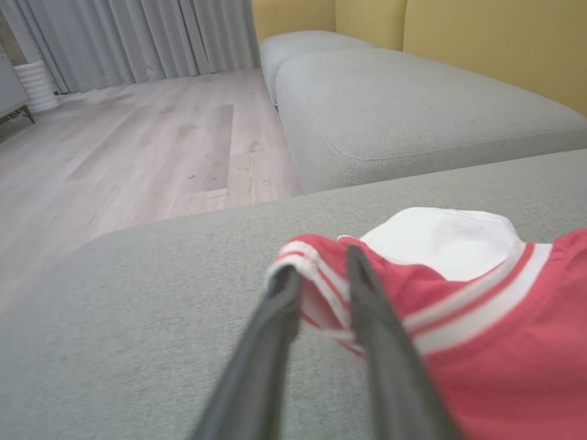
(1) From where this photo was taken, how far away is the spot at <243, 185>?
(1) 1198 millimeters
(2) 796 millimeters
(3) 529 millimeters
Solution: (1) 1198 millimeters
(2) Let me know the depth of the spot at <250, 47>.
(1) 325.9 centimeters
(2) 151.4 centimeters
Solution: (1) 325.9 centimeters
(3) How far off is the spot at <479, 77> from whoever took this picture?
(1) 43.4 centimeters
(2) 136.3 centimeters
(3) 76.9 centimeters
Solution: (3) 76.9 centimeters
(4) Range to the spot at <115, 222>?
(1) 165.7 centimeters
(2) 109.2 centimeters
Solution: (2) 109.2 centimeters
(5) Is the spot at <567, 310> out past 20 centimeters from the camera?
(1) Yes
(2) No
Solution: (2) No
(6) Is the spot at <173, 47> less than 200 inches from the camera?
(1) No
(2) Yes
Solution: (2) Yes
